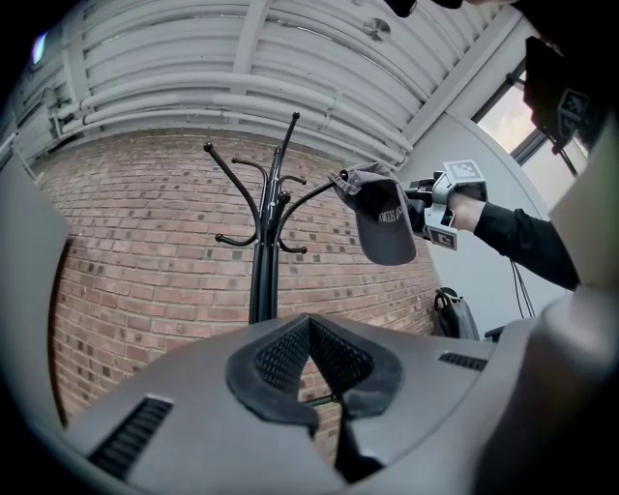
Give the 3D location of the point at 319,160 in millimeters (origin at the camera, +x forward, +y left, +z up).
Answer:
(1158, -96, 745)

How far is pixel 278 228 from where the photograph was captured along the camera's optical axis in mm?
327

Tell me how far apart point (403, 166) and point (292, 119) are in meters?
1.817

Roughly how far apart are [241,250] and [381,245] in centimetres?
52.9

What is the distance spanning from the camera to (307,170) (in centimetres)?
101.2

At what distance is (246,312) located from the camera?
0.491m

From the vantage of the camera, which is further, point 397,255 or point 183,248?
point 183,248

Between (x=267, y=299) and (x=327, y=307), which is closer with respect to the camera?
(x=267, y=299)

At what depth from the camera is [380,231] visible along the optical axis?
0.320 metres

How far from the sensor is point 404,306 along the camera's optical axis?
79.4cm

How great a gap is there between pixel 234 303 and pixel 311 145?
1400 mm

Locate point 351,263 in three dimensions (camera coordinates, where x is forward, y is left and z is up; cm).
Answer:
(78.2, -23.7, -9.9)

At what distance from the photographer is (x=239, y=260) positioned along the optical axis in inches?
22.33

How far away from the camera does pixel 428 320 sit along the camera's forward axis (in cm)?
83.0

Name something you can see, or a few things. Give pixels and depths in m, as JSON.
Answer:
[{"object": "stand", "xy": [262, 260], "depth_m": 0.290}, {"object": "cap", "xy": [384, 220], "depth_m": 0.314}]

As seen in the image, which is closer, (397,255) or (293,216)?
(397,255)

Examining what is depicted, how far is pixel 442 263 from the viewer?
110.5 centimetres

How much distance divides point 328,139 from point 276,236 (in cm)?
127.3
